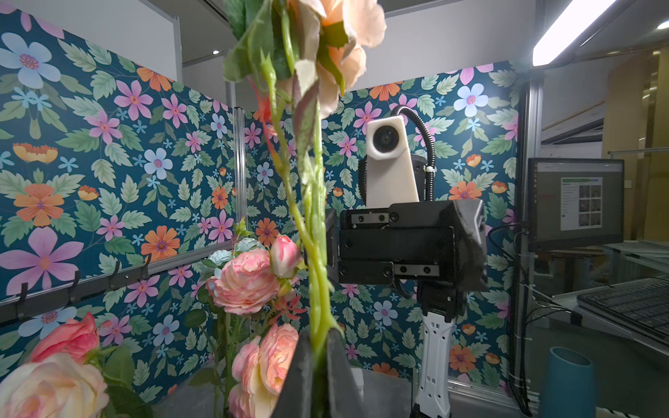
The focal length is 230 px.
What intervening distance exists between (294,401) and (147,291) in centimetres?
84.8

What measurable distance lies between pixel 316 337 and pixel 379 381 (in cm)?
91.2

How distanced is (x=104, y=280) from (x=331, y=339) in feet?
2.501

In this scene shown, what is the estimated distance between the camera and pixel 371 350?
0.913 m

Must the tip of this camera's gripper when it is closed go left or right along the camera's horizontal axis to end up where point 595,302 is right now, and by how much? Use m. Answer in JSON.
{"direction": "right", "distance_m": 0.577}

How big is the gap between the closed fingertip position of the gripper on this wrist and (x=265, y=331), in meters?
0.162

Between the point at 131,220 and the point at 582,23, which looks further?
the point at 131,220

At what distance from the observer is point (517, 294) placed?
2.272 feet

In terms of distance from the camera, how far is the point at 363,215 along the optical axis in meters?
0.234

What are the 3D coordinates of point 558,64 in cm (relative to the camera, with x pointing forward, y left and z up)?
(54.4, -54.9, 32.0)

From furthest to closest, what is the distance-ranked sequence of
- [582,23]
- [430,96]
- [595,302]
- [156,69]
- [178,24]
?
[178,24] > [156,69] > [430,96] > [595,302] > [582,23]

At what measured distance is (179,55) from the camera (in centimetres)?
89.6

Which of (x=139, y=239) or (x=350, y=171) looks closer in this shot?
(x=139, y=239)

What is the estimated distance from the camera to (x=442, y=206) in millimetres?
195

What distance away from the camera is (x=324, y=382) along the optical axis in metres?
0.076

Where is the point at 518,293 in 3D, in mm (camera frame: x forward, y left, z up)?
(684, -576, -230)

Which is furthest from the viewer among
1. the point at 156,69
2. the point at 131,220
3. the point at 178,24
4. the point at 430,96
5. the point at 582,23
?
the point at 178,24

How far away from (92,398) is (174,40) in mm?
1084

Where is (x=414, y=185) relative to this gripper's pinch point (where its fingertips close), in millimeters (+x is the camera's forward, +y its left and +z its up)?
(122, -84, 72)

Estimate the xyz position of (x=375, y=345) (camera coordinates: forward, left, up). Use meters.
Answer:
(0.907, -0.202, -0.491)

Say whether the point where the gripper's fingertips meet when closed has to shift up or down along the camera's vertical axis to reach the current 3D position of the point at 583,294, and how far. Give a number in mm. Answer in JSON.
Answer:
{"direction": "down", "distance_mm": 126}

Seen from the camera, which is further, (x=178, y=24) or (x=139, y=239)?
(x=178, y=24)

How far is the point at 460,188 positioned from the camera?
2.457 ft

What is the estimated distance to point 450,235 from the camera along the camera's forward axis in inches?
7.49

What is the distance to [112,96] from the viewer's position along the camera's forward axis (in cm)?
60.5

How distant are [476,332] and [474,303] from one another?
9.2cm

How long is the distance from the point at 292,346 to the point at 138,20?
1062 mm
